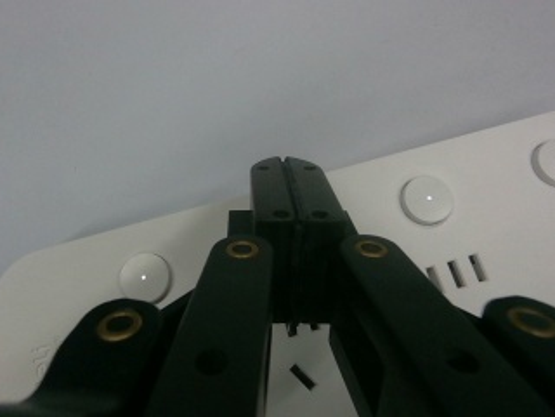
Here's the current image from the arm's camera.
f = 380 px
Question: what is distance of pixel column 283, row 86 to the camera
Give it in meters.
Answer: 0.160 meters

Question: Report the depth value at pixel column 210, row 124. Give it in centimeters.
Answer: 15.5 centimeters

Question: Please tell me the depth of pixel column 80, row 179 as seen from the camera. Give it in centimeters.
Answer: 14.7 centimeters

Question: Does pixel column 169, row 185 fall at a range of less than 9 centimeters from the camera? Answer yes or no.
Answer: No

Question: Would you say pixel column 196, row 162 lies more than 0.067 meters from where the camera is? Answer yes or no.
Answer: Yes

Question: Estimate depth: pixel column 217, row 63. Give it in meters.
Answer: 0.163 meters

